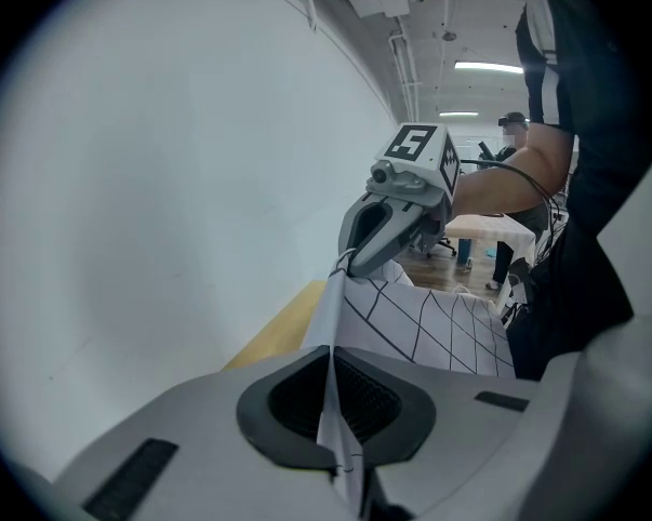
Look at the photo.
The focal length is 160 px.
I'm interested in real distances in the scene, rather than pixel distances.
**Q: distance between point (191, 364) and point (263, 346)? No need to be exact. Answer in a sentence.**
The real-world distance between point (191, 364) and point (263, 346) is approximately 7 inches.

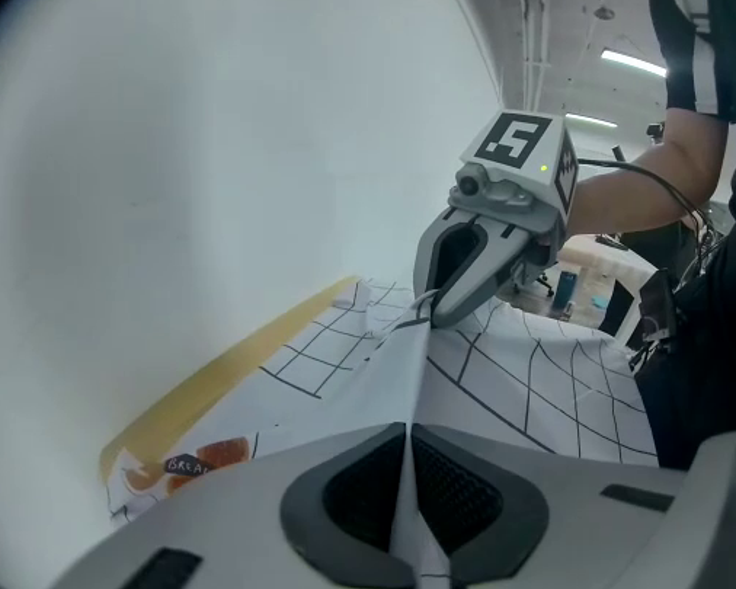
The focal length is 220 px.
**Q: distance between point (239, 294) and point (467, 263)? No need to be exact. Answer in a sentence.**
The real-world distance between point (239, 294) and point (467, 263) is approximately 14 inches.

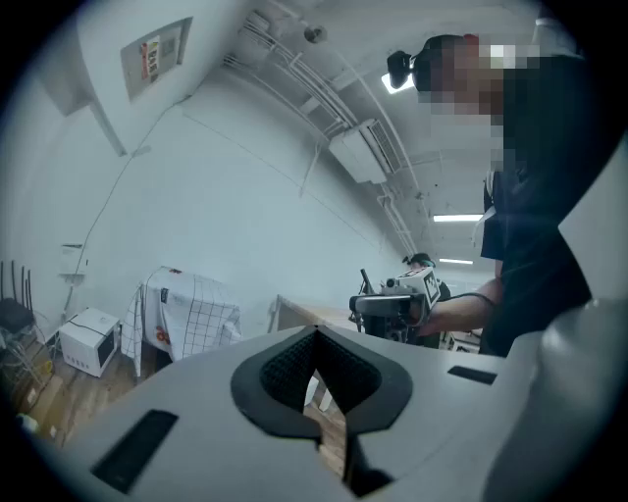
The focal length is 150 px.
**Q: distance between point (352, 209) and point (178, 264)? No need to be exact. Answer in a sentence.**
The real-world distance between point (352, 209) and point (178, 264) is approximately 102 inches.

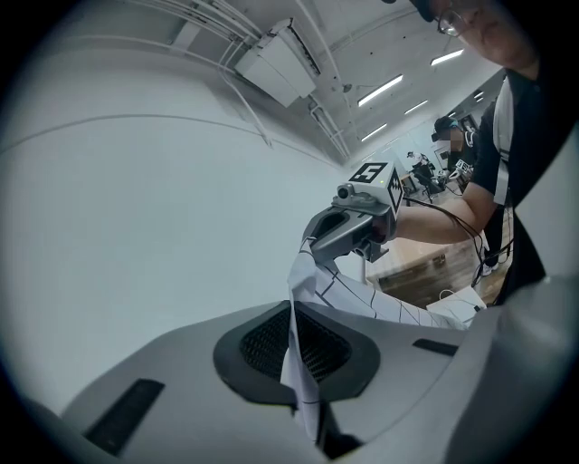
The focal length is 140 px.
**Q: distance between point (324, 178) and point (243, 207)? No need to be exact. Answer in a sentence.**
The real-world distance between point (324, 178) and point (243, 207) is approximately 57 inches.

